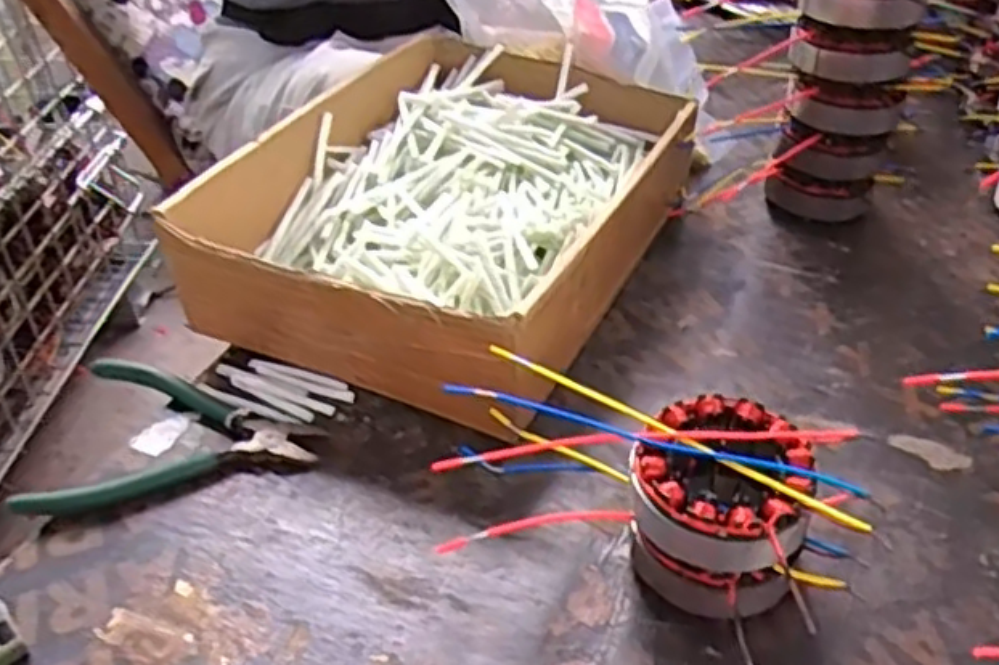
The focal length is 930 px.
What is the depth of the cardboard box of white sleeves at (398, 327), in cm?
66.1
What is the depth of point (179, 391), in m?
0.527
